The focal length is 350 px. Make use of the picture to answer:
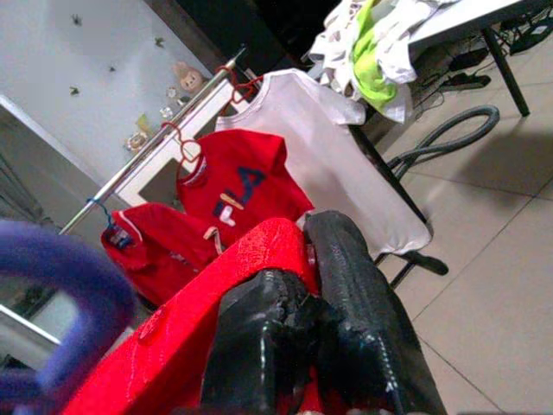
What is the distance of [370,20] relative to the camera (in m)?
0.653

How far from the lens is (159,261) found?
3.326 ft

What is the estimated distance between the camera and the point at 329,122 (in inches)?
37.83

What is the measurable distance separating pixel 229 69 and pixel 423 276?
2.857ft

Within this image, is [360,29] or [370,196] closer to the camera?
[360,29]

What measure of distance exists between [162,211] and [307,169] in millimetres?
453

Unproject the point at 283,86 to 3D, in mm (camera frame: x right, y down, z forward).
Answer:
(16, -331, 947)

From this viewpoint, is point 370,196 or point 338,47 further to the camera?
point 370,196

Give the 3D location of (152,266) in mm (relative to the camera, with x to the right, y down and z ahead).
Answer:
(-376, 181, 1031)

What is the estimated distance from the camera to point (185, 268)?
3.325ft

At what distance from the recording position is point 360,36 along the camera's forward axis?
2.194ft

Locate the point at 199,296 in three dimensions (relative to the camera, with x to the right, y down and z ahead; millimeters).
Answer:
(-17, 19, 74)

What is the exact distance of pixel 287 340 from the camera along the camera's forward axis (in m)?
0.061

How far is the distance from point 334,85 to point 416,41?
10.06 inches

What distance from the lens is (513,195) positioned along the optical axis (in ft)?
3.525

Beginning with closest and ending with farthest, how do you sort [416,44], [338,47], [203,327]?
[203,327] → [416,44] → [338,47]

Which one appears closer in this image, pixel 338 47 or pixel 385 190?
pixel 338 47

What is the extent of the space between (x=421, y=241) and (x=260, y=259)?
1194 millimetres

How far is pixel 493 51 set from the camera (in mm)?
1143

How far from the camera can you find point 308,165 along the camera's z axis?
1.068 meters

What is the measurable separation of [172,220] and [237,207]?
0.712ft

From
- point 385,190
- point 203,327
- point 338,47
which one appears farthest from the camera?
point 385,190

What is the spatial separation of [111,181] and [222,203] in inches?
12.44
